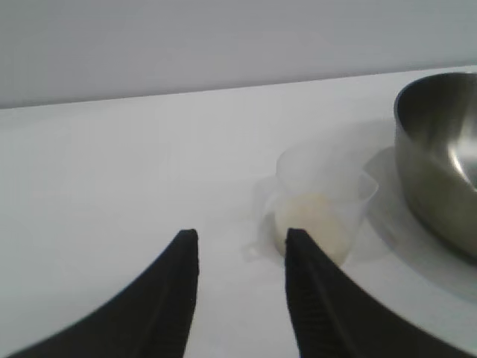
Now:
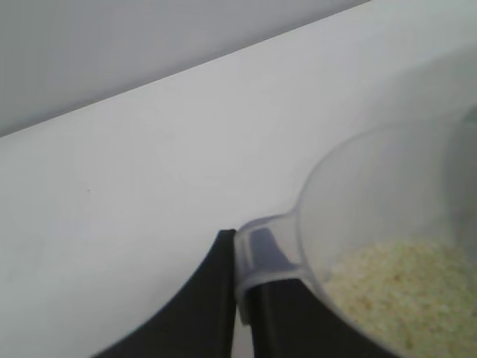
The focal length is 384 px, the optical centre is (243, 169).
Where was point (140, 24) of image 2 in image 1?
[211, 55]
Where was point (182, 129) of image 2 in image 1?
[227, 123]
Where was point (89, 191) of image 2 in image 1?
[170, 143]
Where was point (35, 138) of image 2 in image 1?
[131, 106]
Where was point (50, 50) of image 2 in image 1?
[153, 56]
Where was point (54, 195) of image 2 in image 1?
[148, 141]
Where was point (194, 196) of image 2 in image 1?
[232, 159]
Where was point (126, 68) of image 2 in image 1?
[193, 78]
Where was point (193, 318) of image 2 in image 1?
on the gripper
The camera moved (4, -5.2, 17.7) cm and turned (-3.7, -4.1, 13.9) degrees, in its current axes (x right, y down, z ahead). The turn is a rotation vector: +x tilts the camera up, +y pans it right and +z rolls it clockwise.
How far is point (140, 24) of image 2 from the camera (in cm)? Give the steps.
Match in image 1: (211, 55)
Lens distortion: small
Corrected for the turn = (211, 55) rotated by (3.7, 4.1, -13.9) degrees = (208, 36)
Shift in x = 208 - 140 = 68 px
Pixels from centre = 208 - 243 = -35 px
Depth = (focal length × move right - pixels from centre × move ahead) / shift = (384 × 4 - (-35) × 17.7) / 68 = (1536 - (-619.5)) / 68 = 2155.5 / 68 = 31.7 cm
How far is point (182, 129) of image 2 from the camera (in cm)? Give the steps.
Match in image 1: (227, 123)
Lens distortion: small
Corrected for the turn = (227, 123) rotated by (3.7, 4.1, -13.9) degrees = (241, 100)
Shift in x = 241 - 182 = 59 px
Pixels from centre = 241 - 243 = -2 px
Depth = (focal length × move right - pixels from centre × move ahead) / shift = (384 × 4 - (-2) × 17.7) / 59 = (1536 - (-35.4)) / 59 = 1571.4 / 59 = 26.6 cm
